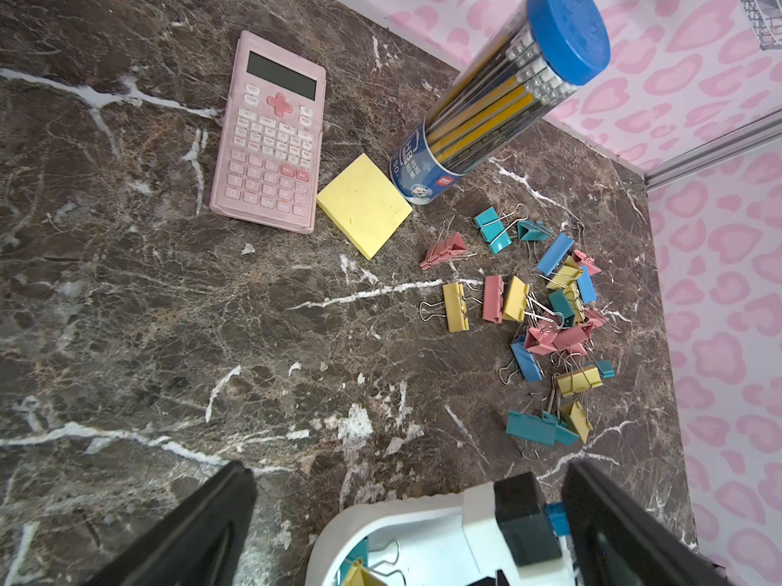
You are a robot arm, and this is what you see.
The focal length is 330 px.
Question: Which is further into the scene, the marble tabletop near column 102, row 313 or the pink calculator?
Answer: The pink calculator

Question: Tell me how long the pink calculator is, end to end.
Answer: 16.3 cm

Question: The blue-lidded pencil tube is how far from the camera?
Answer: 25.2 cm

